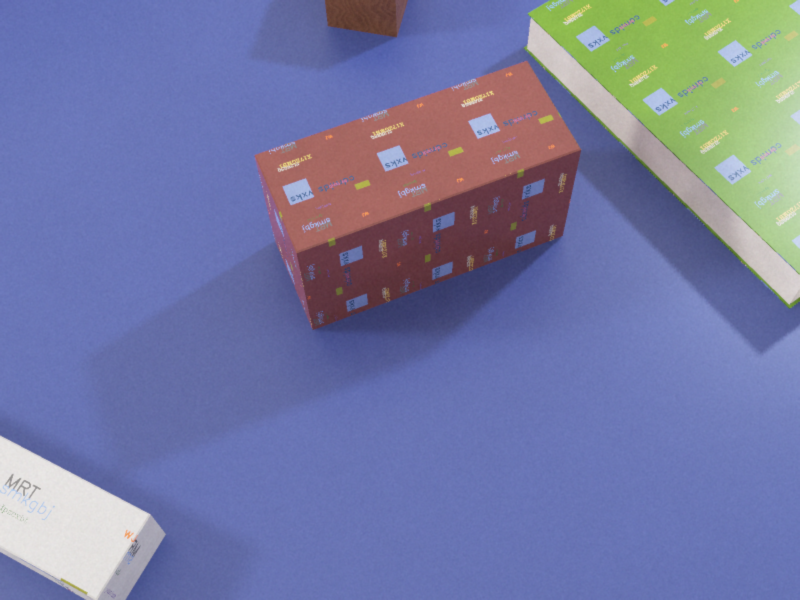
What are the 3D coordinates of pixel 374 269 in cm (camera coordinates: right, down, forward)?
(-1.4, -1.7, 60.3)

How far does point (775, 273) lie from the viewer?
0.630 meters

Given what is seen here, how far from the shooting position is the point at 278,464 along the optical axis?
598mm

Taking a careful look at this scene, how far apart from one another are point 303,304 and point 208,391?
74 millimetres

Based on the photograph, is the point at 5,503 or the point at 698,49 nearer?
the point at 5,503

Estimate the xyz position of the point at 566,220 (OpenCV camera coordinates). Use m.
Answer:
(0.103, -0.049, 0.667)

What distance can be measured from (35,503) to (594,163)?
0.387m

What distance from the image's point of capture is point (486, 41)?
73.5 cm

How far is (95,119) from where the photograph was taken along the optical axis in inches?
28.01

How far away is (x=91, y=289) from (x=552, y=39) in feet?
1.081

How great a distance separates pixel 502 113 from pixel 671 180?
13.8 cm

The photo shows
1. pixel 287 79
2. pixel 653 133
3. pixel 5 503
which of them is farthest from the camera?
pixel 287 79

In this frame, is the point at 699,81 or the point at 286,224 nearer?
the point at 286,224

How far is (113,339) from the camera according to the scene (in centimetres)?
63.6

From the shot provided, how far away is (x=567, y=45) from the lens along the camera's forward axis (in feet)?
2.258

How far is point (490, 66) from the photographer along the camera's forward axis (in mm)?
725

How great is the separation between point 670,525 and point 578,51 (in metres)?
0.300

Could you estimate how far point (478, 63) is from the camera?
726 mm

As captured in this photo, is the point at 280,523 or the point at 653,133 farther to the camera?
the point at 653,133

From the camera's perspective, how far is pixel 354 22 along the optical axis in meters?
0.735

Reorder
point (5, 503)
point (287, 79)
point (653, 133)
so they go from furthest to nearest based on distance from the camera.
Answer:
point (287, 79) → point (653, 133) → point (5, 503)

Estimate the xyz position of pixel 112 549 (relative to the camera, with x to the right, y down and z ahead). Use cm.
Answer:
(-14.3, 12.4, 53.9)

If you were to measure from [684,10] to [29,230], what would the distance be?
43.9 cm
